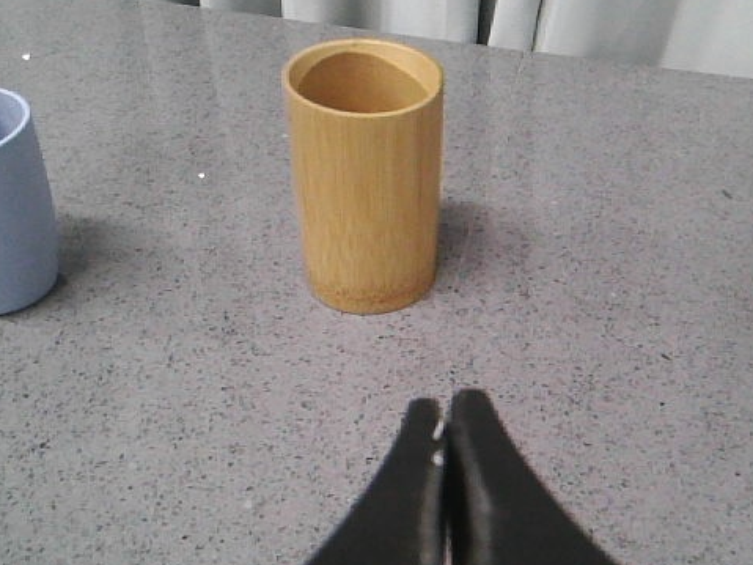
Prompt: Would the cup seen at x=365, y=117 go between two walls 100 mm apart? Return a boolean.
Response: true

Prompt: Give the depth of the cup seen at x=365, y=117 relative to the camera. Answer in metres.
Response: 0.352

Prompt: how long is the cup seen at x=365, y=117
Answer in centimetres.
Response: 14.8

